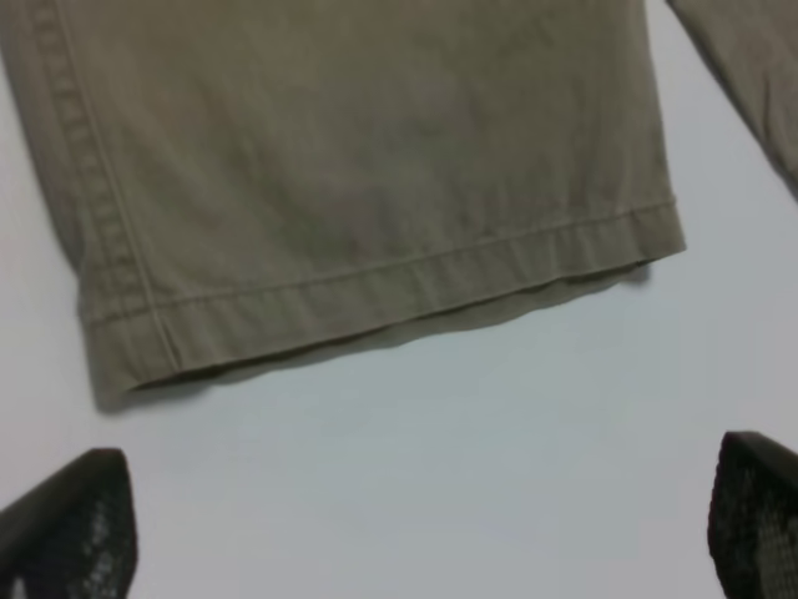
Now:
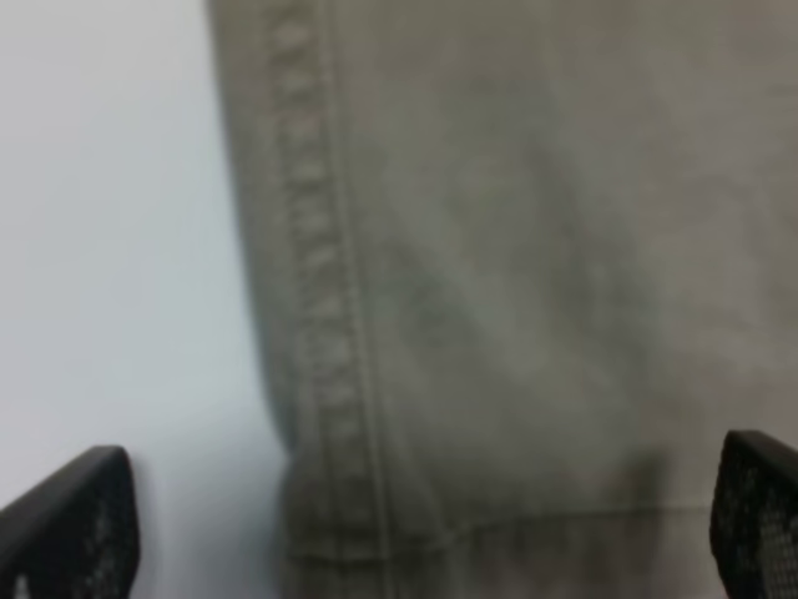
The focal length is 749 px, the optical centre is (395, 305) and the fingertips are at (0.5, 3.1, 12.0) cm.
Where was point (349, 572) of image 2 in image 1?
[132, 317]
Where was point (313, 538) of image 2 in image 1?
[105, 299]
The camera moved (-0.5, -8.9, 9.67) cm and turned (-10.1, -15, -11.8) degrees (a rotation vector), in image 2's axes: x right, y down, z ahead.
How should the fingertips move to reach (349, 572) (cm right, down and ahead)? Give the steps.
Match in image 1: (132, 317)
Lens distortion: small
Corrected for the turn = (132, 317) rotated by (10.1, 15, 11.8) degrees = (351, 154)
Parallax in y = 154 - 572 = -418 px
Pixels from centre = 154 - 305 = -151 px
Depth = (focal length × move down - pixels from centre × move ahead) / parallax = (749 × (-8.9) - (-151) × 9.67) / (-418) = (-6666.1 - (-1460.17)) / (-418) = -5205.93 / (-418) = 12.5 cm
Right of the camera = (x - centre x) × depth / focal length = (349 - 395) × 12.5 / 749 = -0.8 cm
Down from the camera = (y - centre y) × depth / focal length = (572 - 305) × 12.5 / 749 = 4.5 cm
Offset = (right, down, depth) - fingertips = (-0.8, 4.5, 12.5) - (0.5, 3.1, 12.0) = (-1.3, 1.4, 0.5) cm
Between the fingers? maybe
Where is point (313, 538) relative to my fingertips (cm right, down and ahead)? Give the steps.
Match in image 1: (105, 299)
Lens distortion: small
Corrected for the turn = (105, 299) rotated by (10.1, 15, 11.8) degrees = (330, 132)
Parallax in y = 132 - 538 = -406 px
Pixels from centre = 132 - 305 = -173 px
Depth = (focal length × move down - pixels from centre × move ahead) / parallax = (749 × (-8.9) - (-173) × 9.67) / (-406) = (-6666.1 - (-1672.91)) / (-406) = -4993.19 / (-406) = 12.3 cm
Right of the camera = (x - centre x) × depth / focal length = (313 - 395) × 12.3 / 749 = -1.3 cm
Down from the camera = (y - centre y) × depth / focal length = (538 - 305) × 12.3 / 749 = 3.8 cm
Offset = (right, down, depth) - fingertips = (-1.3, 3.8, 12.3) - (0.5, 3.1, 12.0) = (-1.8, 0.7, 0.3) cm
Between the fingers? yes
